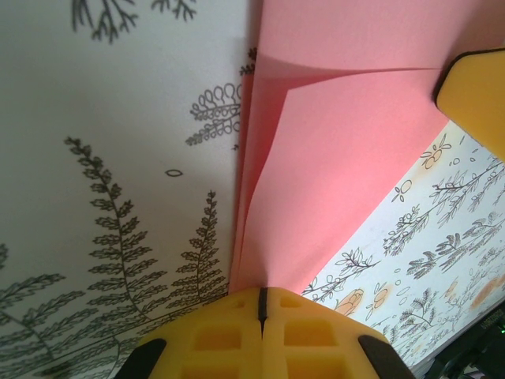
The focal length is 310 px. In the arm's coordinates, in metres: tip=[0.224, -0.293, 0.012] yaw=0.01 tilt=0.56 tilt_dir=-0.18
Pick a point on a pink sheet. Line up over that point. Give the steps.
Pink sheet: pixel (318, 43)
Spot straight below the gripper: (257, 298)
Gap right in the image: about 0.014 m
Gap up in the image: about 0.071 m
Image right, in the arm's axes = (cos(yaw), sin(yaw)) = (cos(0.01), sin(0.01)) = (1.000, 0.010)
Image up, in the arm's axes = (-sin(yaw), cos(yaw)) = (-0.010, 1.000)
Move = gap right * image right + gap up * image up = 0.014 * (1.000, 0.010) + 0.071 * (-0.010, 1.000) = (0.013, 0.071) m
New position = tip + move = (0.224, -0.293) + (0.013, 0.071) = (0.237, -0.222) m
Distance to move = sqrt(0.013^2 + 0.071^2) = 0.072 m
Lined up already (within 0.02 m)? 0.072 >= 0.02, so no
